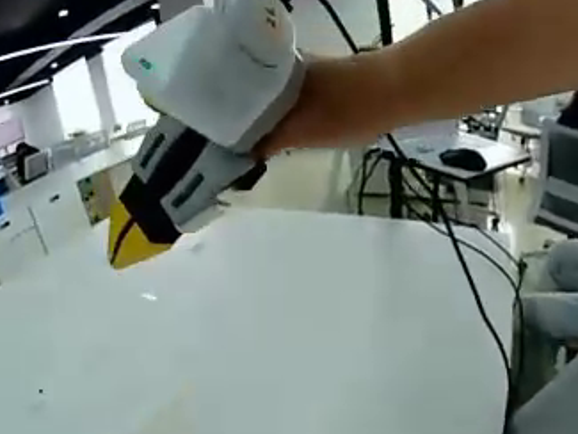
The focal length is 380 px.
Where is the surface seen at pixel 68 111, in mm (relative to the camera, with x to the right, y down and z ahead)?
(-3651, -1978, 5463)

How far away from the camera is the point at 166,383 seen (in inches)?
17.59

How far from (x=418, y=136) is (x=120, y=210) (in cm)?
82.6

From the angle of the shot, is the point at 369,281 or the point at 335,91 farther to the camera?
the point at 369,281

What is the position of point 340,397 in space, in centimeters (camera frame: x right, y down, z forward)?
(6.3, 20.6, 39.8)

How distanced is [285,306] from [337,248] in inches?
8.35

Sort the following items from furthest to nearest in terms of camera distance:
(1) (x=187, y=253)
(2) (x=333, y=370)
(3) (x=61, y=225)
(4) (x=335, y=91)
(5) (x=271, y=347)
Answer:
1. (3) (x=61, y=225)
2. (1) (x=187, y=253)
3. (5) (x=271, y=347)
4. (2) (x=333, y=370)
5. (4) (x=335, y=91)

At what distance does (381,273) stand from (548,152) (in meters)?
1.467

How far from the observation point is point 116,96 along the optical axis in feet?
17.705

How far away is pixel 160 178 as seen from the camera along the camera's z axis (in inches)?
9.23

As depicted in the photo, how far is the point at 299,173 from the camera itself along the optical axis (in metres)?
4.280

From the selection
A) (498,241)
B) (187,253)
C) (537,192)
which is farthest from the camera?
(537,192)

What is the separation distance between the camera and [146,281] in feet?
2.370

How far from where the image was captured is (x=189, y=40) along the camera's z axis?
0.152 metres

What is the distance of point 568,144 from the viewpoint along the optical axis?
4.615 feet

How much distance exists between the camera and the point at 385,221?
0.847 meters

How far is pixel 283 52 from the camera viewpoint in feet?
0.499

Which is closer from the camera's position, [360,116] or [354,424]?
[360,116]

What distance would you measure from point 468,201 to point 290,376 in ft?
7.224

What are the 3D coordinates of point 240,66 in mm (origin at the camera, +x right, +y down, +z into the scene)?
(-19, -66, 153)

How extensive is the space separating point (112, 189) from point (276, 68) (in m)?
3.642

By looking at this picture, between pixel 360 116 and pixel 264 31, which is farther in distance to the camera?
pixel 360 116

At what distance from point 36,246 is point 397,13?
13.794ft
